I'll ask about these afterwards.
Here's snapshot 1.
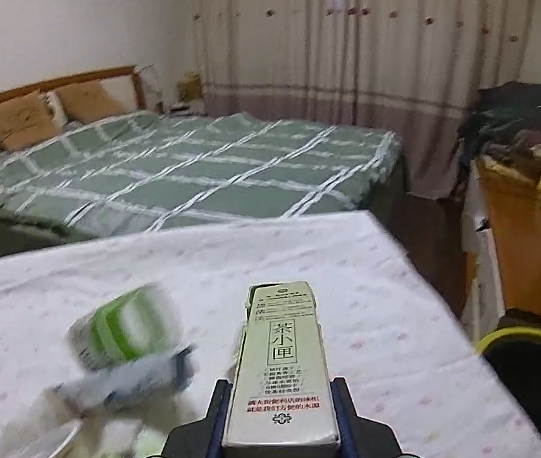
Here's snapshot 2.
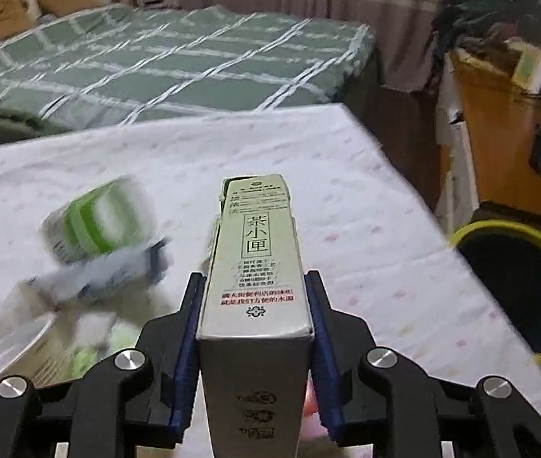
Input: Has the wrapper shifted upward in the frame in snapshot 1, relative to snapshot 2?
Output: No
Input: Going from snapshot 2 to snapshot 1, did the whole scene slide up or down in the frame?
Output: Down
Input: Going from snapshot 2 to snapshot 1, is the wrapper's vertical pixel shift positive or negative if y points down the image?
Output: Positive
